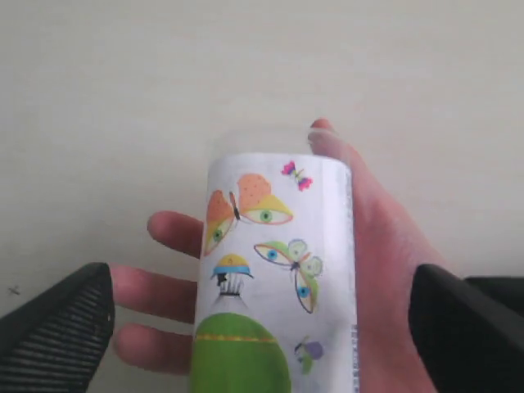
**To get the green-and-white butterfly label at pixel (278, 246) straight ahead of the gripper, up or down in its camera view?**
Nudge it up.

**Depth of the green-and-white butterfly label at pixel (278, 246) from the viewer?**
The camera is 0.121 m from the green-and-white butterfly label at pixel (278, 246).

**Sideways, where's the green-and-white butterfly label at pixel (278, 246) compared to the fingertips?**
0.004 m to the right.

